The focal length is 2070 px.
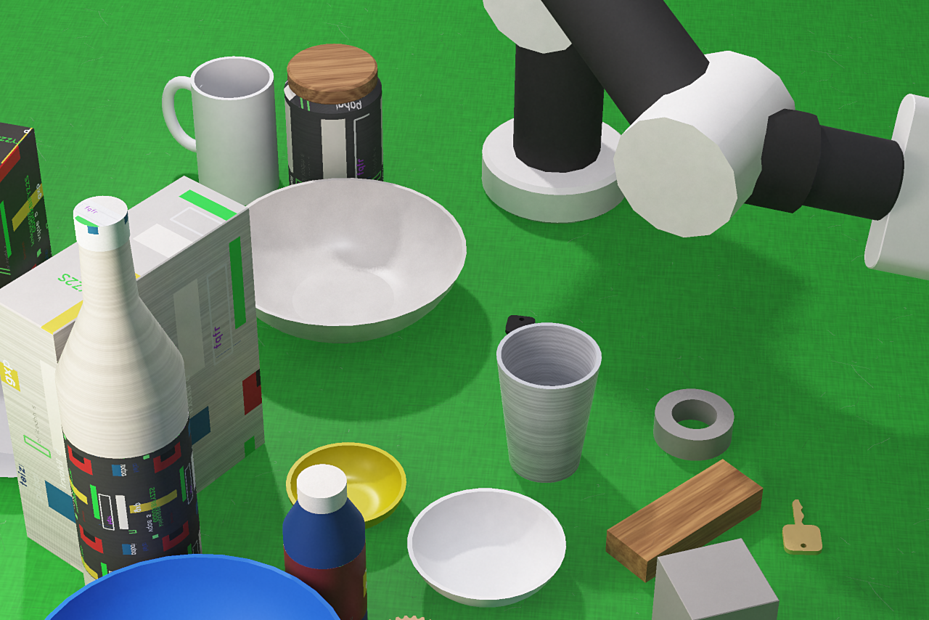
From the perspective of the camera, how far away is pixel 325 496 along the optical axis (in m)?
1.24

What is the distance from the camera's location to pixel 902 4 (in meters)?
1.95

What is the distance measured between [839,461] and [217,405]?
17.05 inches

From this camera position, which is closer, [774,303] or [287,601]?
[287,601]

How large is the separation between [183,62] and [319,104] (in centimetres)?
29.1

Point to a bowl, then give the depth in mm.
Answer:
[486,547], 1370 mm

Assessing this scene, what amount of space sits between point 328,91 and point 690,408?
0.38 metres

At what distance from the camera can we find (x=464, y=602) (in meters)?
1.31

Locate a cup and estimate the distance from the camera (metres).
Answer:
[543,411], 1.375 metres

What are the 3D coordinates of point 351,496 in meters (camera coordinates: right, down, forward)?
(-0.077, 0.127, 1.408)

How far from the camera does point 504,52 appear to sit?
6.162 ft

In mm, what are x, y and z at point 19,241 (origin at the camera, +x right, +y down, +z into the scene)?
(-333, -51, 1551)

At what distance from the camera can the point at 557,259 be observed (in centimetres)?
163.0

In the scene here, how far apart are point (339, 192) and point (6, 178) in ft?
0.86

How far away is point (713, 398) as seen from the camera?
146.8 centimetres

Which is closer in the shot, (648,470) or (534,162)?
(648,470)

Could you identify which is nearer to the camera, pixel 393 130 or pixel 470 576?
pixel 470 576

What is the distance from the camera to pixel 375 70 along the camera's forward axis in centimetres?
162.6

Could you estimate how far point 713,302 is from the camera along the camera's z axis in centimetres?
158.8
